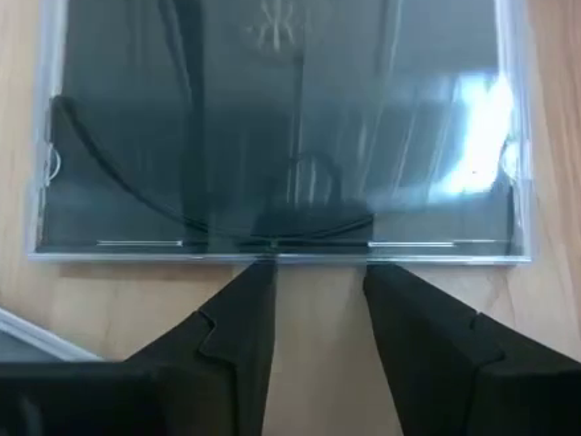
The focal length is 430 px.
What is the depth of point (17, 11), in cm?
12.1
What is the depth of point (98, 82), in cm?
12.2
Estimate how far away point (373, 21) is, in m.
0.123
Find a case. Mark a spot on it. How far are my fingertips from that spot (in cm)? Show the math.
Where the fingertips would meet: at (327, 273), depth ≈ 10.9 cm
Case: at (283, 113), depth ≈ 11.9 cm
Forward = object depth - fingertip depth = 11.9 - 10.9 = 1.0 cm
Right of the fingertips ≈ -1.1 cm
Down from the fingertips ≈ -4.2 cm
Distance = √(forward² + right² + down²) = √(1.0² + (-1.1)² + (-4.2)²) = 4.5 cm
